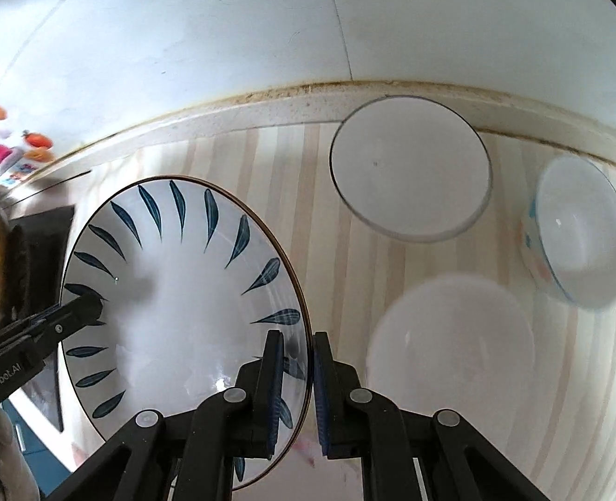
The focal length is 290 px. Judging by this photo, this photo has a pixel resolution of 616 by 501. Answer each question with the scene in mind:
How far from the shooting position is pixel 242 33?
0.166 metres

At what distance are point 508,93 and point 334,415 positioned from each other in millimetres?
273

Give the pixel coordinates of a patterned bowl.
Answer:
(582,234)

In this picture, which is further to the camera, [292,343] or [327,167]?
[327,167]

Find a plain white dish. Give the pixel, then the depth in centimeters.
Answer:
(450, 349), 20.7 centimeters

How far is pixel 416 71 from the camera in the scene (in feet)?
0.622

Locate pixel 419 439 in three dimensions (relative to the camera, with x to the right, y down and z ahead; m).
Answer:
(0.031, 0.051, 0.062)

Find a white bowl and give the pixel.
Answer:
[411, 168]

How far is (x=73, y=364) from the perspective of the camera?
14.3cm

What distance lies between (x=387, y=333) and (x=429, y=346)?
0.038 meters

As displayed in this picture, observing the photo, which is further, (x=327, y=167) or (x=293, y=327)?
(x=327, y=167)

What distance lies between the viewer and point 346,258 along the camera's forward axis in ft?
0.803

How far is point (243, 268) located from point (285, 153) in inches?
6.70

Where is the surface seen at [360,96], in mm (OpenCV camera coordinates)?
(48, -138, 228)

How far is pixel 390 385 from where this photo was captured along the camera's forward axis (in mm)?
213

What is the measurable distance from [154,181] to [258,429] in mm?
139

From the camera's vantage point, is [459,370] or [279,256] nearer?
[279,256]

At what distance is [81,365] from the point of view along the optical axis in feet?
0.482

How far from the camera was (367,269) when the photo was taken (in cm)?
23.9

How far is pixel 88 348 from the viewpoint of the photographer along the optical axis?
0.509 ft
